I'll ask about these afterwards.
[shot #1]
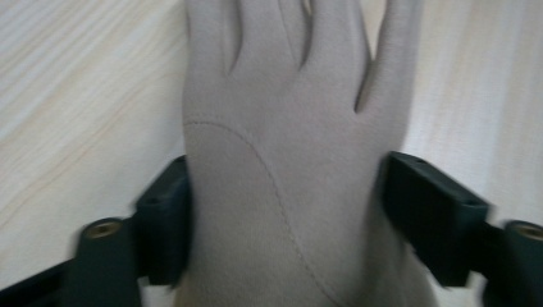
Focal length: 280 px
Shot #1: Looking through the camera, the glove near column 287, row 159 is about 0.088 m away.
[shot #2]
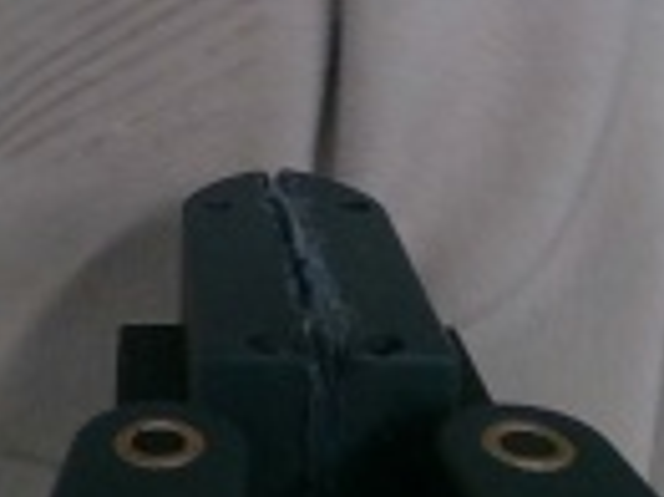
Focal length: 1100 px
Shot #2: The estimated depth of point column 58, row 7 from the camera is 0.109 m.
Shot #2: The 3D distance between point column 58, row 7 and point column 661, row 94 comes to 0.069 m.
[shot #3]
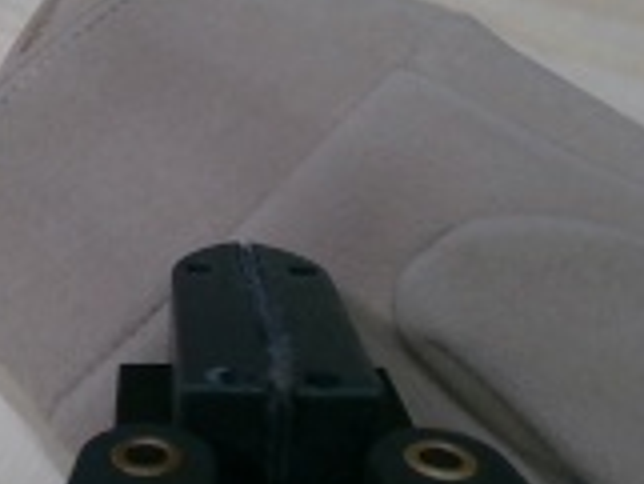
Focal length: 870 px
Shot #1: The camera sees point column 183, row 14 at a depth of 0.142 m.
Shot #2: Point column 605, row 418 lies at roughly 0.103 m from the camera.
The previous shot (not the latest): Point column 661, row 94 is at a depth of 0.131 m.
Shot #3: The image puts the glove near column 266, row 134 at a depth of 0.127 m.
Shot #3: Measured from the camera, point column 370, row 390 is 0.076 m away.
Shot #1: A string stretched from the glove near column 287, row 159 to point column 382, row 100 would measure 0.043 m.
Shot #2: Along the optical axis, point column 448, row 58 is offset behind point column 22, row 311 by 0.020 m.
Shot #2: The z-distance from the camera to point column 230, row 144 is 0.106 m.
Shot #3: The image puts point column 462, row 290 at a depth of 0.107 m.
